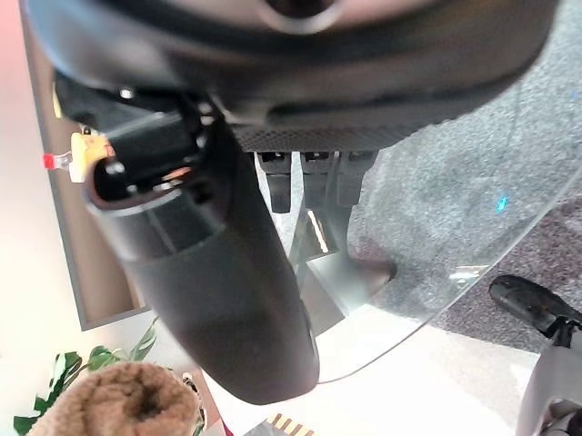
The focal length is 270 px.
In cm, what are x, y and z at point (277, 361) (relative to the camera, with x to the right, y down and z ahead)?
(-0.4, 4.2, 8.5)

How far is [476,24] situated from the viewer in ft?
0.152

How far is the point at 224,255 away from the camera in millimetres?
64

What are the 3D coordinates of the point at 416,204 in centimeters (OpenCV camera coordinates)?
(29.3, -4.9, 63.9)

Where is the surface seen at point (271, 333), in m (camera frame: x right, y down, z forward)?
(-0.006, 0.032, 0.080)

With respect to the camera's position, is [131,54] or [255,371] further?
[255,371]

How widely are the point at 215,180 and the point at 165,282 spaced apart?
2.6cm

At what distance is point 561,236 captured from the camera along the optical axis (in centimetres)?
47.8

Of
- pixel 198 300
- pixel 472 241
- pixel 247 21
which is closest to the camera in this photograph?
pixel 247 21

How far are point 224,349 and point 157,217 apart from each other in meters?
0.044

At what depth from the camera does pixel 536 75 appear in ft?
1.500

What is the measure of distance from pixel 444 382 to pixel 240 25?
86.2 cm

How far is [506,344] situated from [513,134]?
1.395ft

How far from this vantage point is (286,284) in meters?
0.083

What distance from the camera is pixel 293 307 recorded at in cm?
8.6

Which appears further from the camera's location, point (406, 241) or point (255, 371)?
point (406, 241)

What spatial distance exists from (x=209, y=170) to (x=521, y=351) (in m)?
0.757

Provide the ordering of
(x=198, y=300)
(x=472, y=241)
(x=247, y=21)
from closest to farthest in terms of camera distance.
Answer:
(x=247, y=21) → (x=198, y=300) → (x=472, y=241)

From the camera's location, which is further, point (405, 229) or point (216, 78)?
point (405, 229)

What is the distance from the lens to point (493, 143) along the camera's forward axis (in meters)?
0.512

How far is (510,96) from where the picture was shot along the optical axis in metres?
0.485

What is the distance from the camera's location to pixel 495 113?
1.651 ft

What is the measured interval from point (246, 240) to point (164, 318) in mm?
30
